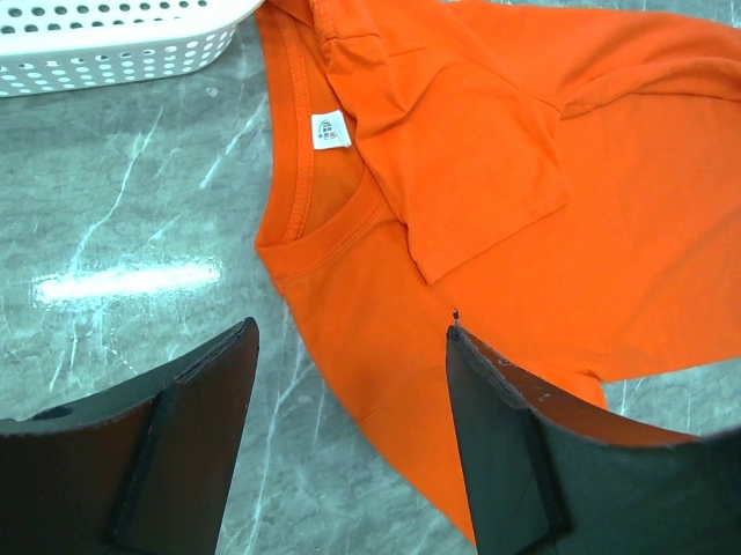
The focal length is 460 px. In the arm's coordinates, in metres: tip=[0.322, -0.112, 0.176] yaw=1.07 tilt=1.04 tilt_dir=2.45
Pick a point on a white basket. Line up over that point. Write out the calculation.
White basket: pixel (60, 45)
Spot straight below the gripper: (285, 336)
Error right in the picture ~ -0.118 m
Error up in the picture ~ 0.127 m
Picture right, in the arm's axes = (cos(yaw), sin(yaw)) = (cos(1.07), sin(1.07)) = (0.480, 0.877)
Picture up, in the arm's axes = (-sin(yaw), cos(yaw)) = (-0.877, 0.480)
Move = error right * picture right + error up * picture up = -0.118 * (0.480, 0.877) + 0.127 * (-0.877, 0.480) = (-0.168, -0.043) m
New position = tip + move = (0.322, -0.112) + (-0.168, -0.043) = (0.154, -0.155) m
Distance to move = sqrt((-0.168)**2 + (-0.043)**2) = 0.173 m
Lined up before moving (within 0.02 m)? 0.173 >= 0.02, so no
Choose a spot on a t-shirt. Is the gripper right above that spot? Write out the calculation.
T-shirt: pixel (523, 168)
Spot straight below the gripper: (285, 336)
Error right in the picture ~ 0.182 m
Error up in the picture ~ 0.137 m
Picture right, in the arm's axes = (cos(yaw), sin(yaw)) = (cos(1.07), sin(1.07)) = (0.480, 0.877)
Picture up, in the arm's axes = (-sin(yaw), cos(yaw)) = (-0.877, 0.480)
Move = error right * picture right + error up * picture up = 0.182 * (0.480, 0.877) + 0.137 * (-0.877, 0.480) = (-0.033, 0.225) m
New position = tip + move = (0.322, -0.112) + (-0.033, 0.225) = (0.289, 0.113) m
Distance to move = sqrt((-0.033)**2 + 0.225**2) = 0.227 m
Lined up (within 0.02 m)? 0.227 >= 0.02, so no
